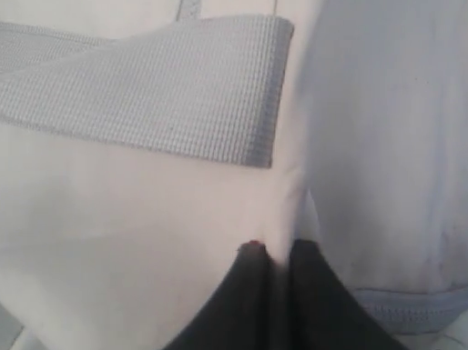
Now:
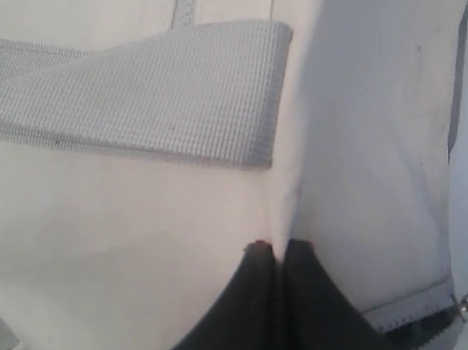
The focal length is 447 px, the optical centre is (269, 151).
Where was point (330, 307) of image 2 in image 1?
on the gripper
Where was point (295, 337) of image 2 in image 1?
on the gripper
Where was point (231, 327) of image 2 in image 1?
on the gripper
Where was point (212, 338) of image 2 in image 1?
on the gripper
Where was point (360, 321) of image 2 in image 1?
on the gripper
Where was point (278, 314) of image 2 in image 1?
on the gripper
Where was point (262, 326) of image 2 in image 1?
on the gripper
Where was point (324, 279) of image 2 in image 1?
on the gripper
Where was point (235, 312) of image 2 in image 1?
on the gripper
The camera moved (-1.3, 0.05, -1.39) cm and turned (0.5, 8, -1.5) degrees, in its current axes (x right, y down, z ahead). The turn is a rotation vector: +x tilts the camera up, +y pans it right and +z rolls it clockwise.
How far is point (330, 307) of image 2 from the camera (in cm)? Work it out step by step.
In image 1: it moves with the camera, so can't triangulate
Depth: about 8.3 cm
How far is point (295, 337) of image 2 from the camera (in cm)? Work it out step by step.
In image 1: it moves with the camera, so can't triangulate
Depth: about 8.4 cm
